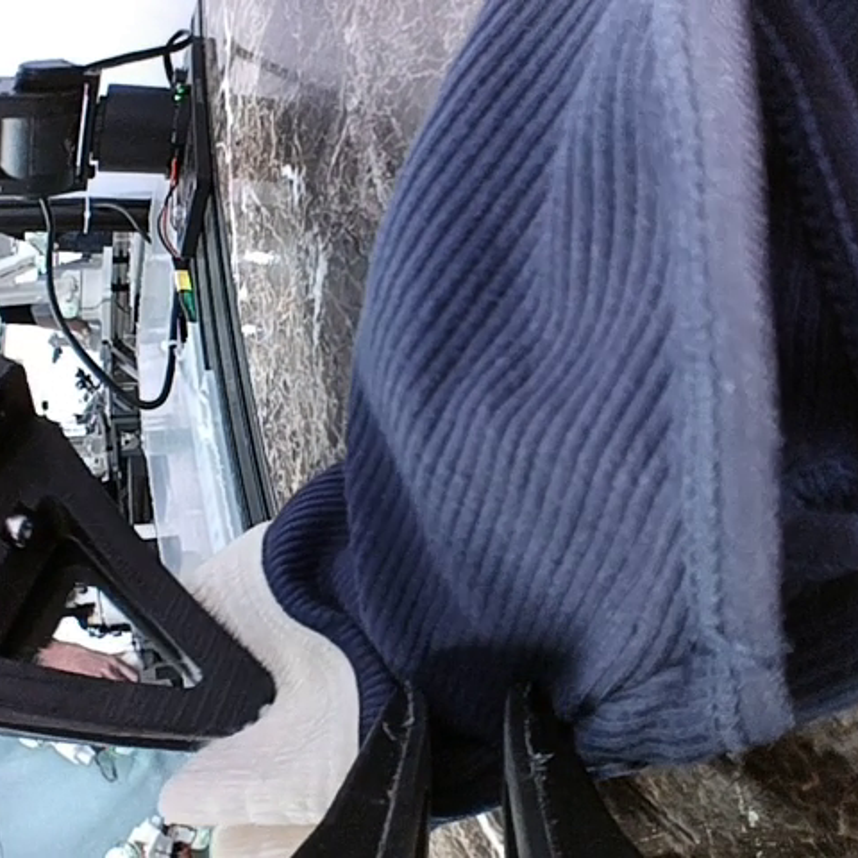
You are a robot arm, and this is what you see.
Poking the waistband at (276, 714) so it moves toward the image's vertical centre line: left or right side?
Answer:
left
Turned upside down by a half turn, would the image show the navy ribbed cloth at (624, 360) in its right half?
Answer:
no
